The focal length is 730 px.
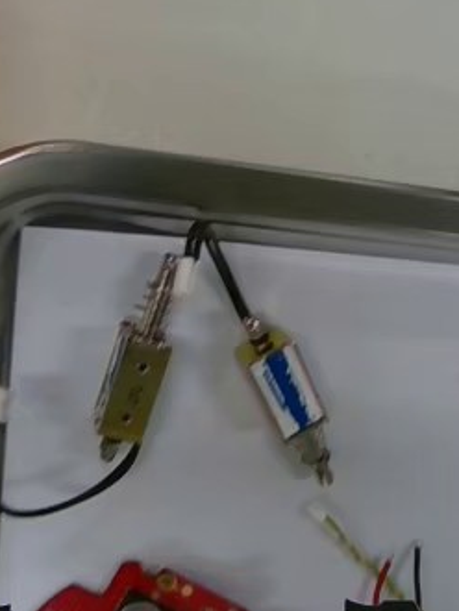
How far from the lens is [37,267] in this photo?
19.7 cm

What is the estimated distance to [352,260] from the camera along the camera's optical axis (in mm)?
221

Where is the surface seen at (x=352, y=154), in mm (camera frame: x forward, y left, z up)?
(214, -36, 44)

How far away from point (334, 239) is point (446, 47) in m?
0.065

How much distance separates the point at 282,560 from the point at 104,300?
106 millimetres

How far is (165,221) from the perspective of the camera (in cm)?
19.9

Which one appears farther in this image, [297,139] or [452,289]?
[452,289]

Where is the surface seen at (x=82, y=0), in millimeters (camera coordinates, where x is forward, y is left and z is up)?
(186, 38, 80)

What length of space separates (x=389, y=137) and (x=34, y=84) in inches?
4.04

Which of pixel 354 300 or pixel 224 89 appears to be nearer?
pixel 224 89

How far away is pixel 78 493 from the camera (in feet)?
0.717

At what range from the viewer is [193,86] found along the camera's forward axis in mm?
198

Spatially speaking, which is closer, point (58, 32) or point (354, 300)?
point (58, 32)

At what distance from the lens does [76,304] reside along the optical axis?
203mm

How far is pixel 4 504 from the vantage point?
21.3 cm

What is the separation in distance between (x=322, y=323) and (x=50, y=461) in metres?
0.091

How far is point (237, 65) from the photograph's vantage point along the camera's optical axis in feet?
0.655

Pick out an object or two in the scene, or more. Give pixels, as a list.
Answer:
- black cable [58, 510]
